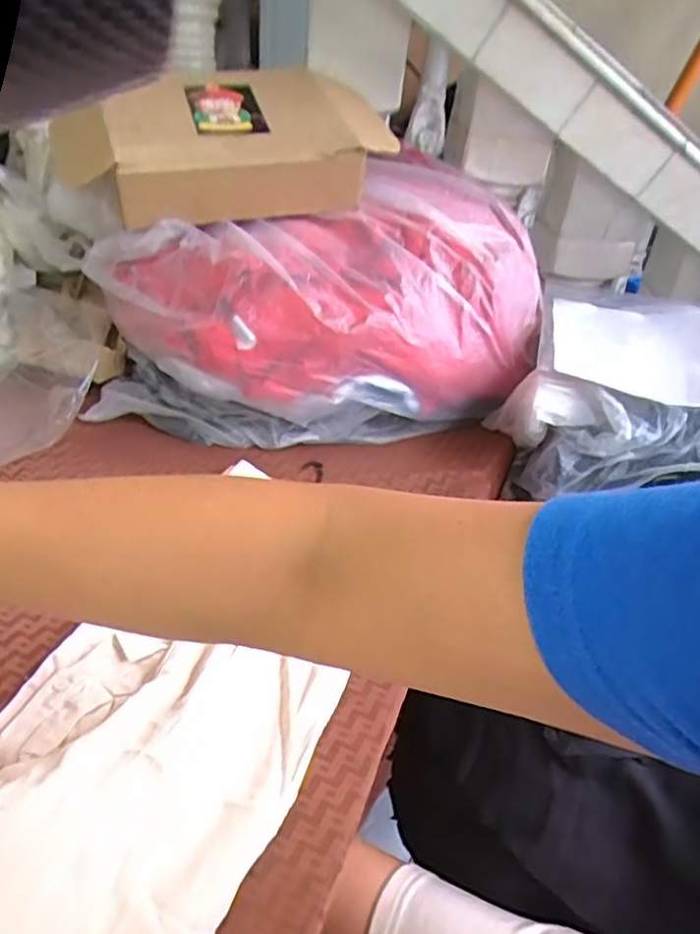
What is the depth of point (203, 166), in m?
0.694
